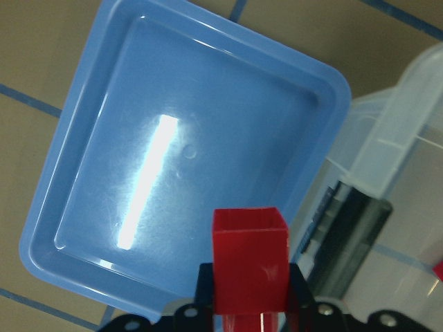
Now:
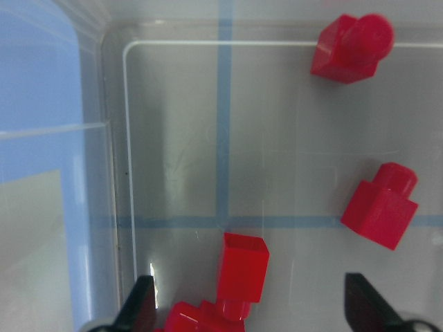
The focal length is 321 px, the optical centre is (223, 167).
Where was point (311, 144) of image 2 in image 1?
out of view
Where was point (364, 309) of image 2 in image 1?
on the gripper
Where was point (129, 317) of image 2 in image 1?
on the gripper
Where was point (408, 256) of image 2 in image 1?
out of view
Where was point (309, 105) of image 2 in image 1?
out of view
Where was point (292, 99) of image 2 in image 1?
out of view
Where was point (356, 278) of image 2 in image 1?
on the gripper
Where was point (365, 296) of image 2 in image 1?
on the gripper
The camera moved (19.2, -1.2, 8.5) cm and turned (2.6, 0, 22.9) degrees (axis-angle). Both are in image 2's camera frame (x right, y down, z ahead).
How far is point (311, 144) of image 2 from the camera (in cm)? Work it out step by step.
In image 1: out of view, so can't triangulate
Estimated depth ≈ 28.1 cm
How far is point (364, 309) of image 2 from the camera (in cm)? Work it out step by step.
In image 1: it moves with the camera, so can't triangulate
Estimated depth ≈ 12.5 cm
